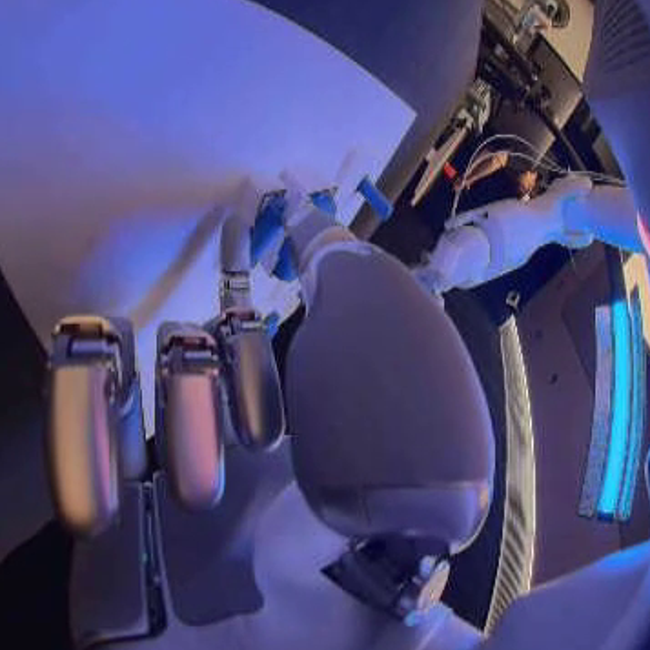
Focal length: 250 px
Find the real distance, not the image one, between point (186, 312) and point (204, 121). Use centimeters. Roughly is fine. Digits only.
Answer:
11
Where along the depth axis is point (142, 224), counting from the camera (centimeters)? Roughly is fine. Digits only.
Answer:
8
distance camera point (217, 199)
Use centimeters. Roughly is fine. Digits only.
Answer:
11
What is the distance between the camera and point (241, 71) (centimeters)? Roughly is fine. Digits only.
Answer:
7
